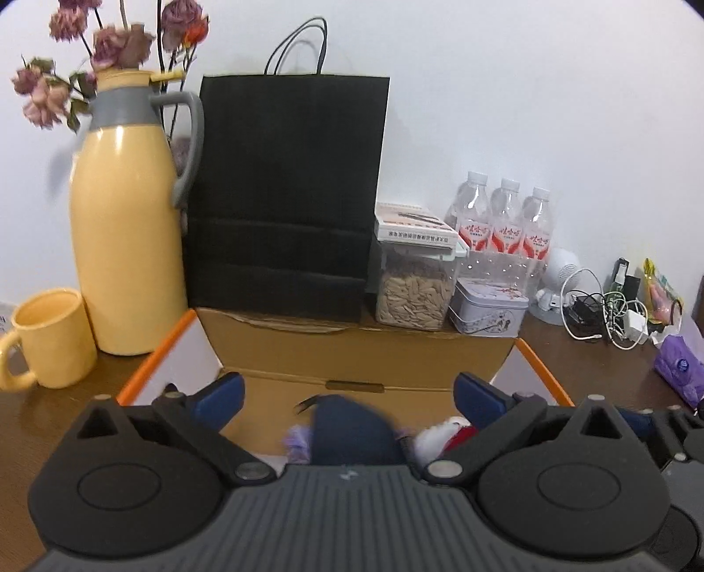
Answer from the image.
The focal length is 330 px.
Measured from the camera, the closer of the grey handle at x=196, y=139 and the brown wooden bench at x=594, y=364 is the grey handle.
The straight-line distance between the black paper carrier bag at x=286, y=198 and the small printed tin at x=489, y=310 is 316 mm.
The black paper carrier bag at x=286, y=198 has a depth from the camera of 401 mm.
Depth-wise, of the spot at pixel x=320, y=160 and the spot at pixel x=264, y=358, the nearer is the spot at pixel x=264, y=358.
Comparing the spot at pixel x=558, y=185 and the spot at pixel x=400, y=251, the smaller distance from the camera belongs to the spot at pixel x=400, y=251.
From where the picture was taken, the small printed tin at x=489, y=310 is about 437 mm away.
